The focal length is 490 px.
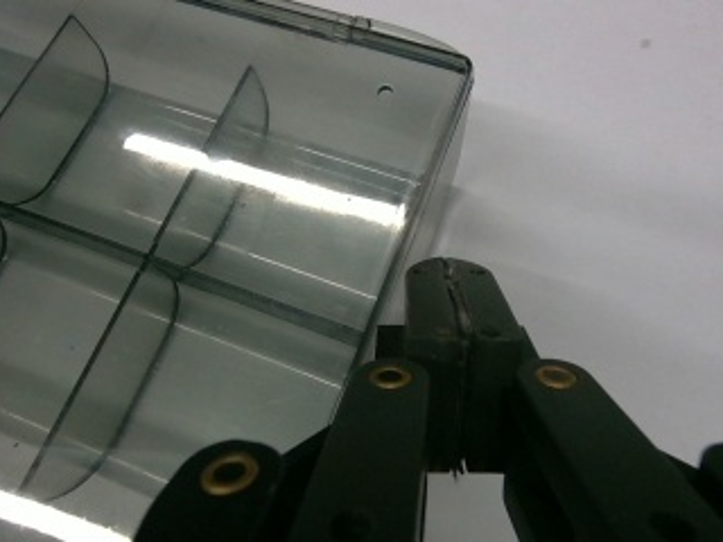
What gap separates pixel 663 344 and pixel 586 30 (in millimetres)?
108

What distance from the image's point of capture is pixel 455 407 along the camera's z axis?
77 millimetres

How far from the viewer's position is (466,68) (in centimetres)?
15.4

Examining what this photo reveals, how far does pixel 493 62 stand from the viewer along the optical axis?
16.2 cm

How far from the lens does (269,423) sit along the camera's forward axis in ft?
0.396

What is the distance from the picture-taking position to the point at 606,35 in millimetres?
160

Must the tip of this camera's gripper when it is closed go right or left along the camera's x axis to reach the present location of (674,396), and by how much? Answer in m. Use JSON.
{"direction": "right", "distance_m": 0.066}

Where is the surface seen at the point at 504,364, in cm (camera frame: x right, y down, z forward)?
(2.2, 1.5, 7.5)

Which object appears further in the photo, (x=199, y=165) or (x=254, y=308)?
(x=199, y=165)

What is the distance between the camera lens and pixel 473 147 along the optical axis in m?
0.154

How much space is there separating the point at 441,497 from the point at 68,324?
111mm

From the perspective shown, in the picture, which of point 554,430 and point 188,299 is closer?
point 554,430

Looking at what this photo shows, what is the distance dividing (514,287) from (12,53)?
193mm

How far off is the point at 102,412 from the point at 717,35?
0.718 feet

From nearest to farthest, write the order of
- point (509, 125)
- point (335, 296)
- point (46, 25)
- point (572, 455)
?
point (572, 455), point (335, 296), point (509, 125), point (46, 25)

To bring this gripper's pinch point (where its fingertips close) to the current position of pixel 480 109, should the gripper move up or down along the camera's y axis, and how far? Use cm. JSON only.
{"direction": "up", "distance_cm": 5.9}

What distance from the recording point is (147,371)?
131 millimetres

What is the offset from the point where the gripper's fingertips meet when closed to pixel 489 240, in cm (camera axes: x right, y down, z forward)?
(2.0, -1.5, 3.3)

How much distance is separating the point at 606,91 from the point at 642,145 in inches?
0.87

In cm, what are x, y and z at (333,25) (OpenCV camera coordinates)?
(-0.9, -8.4, 16.9)

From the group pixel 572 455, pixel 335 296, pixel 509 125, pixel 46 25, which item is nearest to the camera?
pixel 572 455

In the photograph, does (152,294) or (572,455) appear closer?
(572,455)

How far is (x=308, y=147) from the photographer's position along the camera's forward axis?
0.152 m

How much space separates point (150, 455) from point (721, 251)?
0.163 m

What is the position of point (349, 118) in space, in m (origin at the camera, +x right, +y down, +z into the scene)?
(-0.003, -0.047, 0.152)

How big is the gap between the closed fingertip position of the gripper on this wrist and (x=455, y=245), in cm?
3.6

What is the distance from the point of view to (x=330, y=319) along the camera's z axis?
128 mm
